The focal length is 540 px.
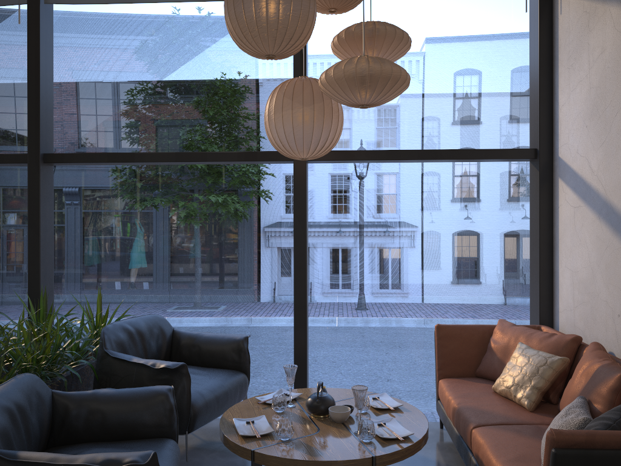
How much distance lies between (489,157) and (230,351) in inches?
93.9

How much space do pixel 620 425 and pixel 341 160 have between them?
2624 millimetres

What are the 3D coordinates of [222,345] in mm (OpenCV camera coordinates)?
(-638, 813, 3888)

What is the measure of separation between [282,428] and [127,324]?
5.23 ft

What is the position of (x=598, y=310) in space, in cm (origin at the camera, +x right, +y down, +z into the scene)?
(175, 47, 327)

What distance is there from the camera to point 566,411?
92.5 inches

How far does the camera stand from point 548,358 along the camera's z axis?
3.13m

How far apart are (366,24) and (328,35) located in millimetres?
1371

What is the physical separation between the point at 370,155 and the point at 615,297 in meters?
1.89

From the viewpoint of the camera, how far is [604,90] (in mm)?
3192

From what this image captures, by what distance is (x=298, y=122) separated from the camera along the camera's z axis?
295 centimetres

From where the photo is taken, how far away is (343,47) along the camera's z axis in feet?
9.97

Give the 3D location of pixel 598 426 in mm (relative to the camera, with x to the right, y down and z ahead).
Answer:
(1028, 691, 1918)

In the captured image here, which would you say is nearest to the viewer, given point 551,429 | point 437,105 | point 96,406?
point 551,429

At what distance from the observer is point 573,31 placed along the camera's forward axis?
3612mm

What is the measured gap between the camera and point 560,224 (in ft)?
12.5

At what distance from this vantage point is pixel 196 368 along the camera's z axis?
380 cm

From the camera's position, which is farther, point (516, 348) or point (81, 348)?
point (81, 348)

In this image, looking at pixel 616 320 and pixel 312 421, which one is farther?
pixel 616 320

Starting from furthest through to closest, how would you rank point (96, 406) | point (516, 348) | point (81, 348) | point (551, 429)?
point (81, 348), point (516, 348), point (96, 406), point (551, 429)

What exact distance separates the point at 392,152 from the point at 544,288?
1502mm

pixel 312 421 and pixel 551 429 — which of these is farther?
pixel 312 421

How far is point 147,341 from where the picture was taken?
12.3 feet
